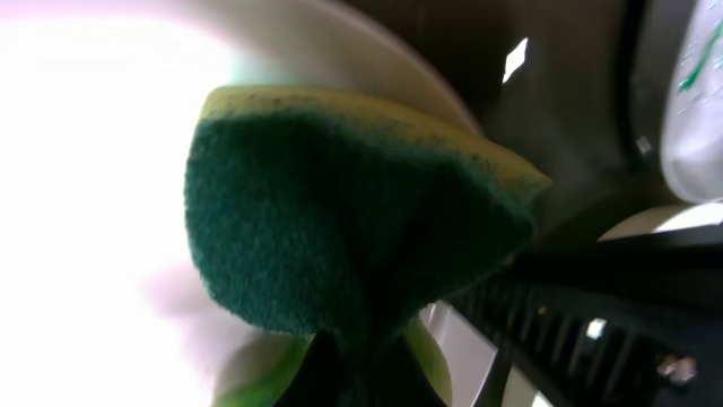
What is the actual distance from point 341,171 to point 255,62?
0.108 ft

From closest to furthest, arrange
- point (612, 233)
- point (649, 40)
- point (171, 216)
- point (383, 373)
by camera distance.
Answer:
point (383, 373) < point (171, 216) < point (649, 40) < point (612, 233)

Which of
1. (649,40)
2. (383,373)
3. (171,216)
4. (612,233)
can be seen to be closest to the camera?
(383,373)

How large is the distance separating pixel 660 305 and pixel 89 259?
129mm

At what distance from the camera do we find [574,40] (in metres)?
0.12

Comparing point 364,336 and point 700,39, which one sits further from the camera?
point 700,39

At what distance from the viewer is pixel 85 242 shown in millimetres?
81

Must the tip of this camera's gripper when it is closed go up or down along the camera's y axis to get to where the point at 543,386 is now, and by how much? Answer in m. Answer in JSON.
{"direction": "down", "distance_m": 0.021}

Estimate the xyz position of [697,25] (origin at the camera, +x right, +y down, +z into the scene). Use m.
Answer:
(0.121, -0.064, 0.131)

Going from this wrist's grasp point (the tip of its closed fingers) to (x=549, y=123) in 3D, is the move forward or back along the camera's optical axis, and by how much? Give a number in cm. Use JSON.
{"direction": "forward", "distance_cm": 3.7}

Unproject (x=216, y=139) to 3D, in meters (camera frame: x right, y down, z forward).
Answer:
(-0.034, -0.015, 0.085)

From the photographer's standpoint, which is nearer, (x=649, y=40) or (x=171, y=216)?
(x=171, y=216)

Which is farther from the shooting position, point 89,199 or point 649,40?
point 649,40

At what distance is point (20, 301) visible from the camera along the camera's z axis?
7.9 centimetres

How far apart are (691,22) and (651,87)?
0.02 m

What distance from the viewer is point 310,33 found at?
0.09 meters

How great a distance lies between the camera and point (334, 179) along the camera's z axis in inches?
3.75

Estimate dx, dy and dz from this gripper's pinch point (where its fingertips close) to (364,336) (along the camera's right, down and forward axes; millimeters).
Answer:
(2, -4, -12)

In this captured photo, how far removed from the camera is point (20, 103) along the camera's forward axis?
67 millimetres

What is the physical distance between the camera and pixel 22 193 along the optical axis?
0.238 feet

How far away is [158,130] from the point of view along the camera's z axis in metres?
0.08

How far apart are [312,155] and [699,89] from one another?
0.17 meters

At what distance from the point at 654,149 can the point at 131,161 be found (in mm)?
198

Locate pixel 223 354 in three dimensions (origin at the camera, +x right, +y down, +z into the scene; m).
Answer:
(-0.042, 0.045, 0.110)

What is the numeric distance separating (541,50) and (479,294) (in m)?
0.08

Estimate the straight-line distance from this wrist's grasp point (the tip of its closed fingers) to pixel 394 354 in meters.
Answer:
0.03

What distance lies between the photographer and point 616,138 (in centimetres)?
15.3
